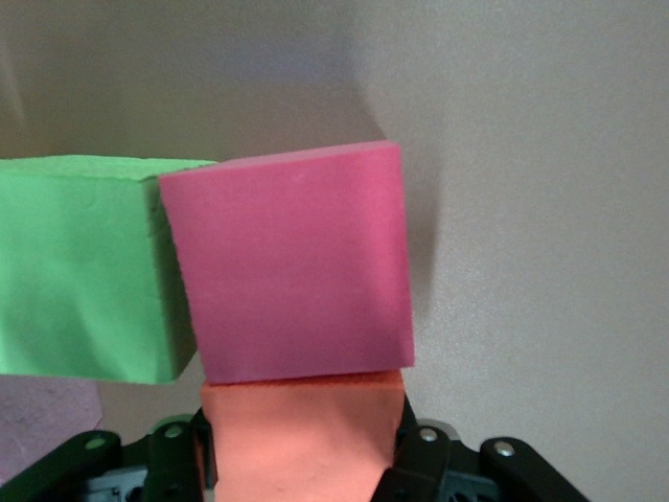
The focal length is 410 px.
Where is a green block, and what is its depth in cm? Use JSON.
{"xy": [94, 307], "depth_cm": 10.8}
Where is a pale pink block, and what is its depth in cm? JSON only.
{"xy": [45, 412], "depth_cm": 15.3}
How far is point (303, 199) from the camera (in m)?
0.095
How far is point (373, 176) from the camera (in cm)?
9.4
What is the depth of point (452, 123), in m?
0.145
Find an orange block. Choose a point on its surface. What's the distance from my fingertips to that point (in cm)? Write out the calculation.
Where the fingertips would meet: pixel (312, 408), depth ≈ 16.4 cm
Orange block: pixel (303, 439), depth ≈ 11.8 cm
Ahead = object depth − fingertip depth = 11.8 − 16.4 = -4.6 cm
Right of the fingertips ≈ 0.0 cm
Down from the fingertips ≈ -0.8 cm
Straight-line distance = √(ahead² + right² + down²) = √((-4.6)² + 0.0² + (-0.8)²) = 4.7 cm
